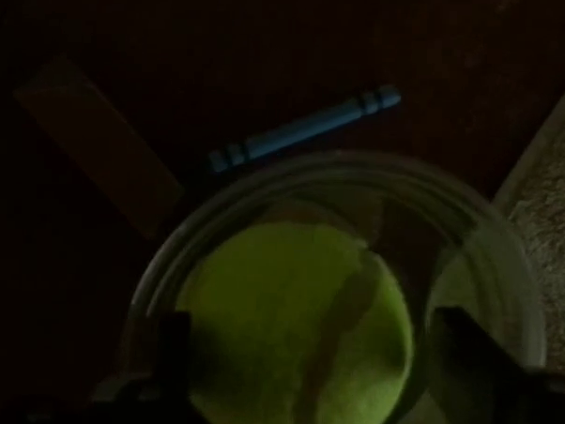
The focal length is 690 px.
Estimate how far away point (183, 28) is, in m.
0.238
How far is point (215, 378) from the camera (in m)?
0.161
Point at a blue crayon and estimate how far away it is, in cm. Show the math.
Pixel: (376, 99)
Edge pixels: (209, 164), (398, 92)
Apparent span = √((398 − 209)² + (164 − 92)²) = 202 px
Actual span ≈ 7.4 cm
Distance from the camera = focal length × actual span / apparent span = 690 × 7.4 / 202 = 25.3 cm
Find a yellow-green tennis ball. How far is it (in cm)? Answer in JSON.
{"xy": [288, 296], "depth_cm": 16.0}
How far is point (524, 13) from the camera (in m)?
0.256
